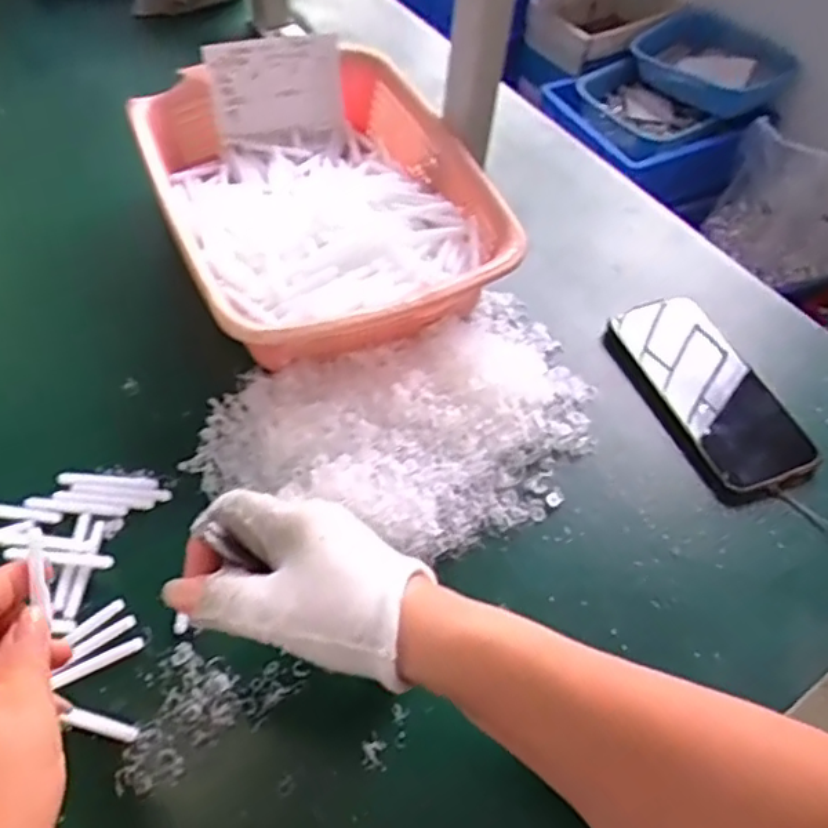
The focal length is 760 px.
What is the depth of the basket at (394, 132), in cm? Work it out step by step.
Edges: (194, 65), (334, 356)
Physical span: about 23.9 cm
Apparent span = sqrt((334 - 194)^2 + (356 - 65)^2) = 323 px
Depth = focal length * physical span / apparent span = 760 * 23.9 / 323 = 56.2 cm
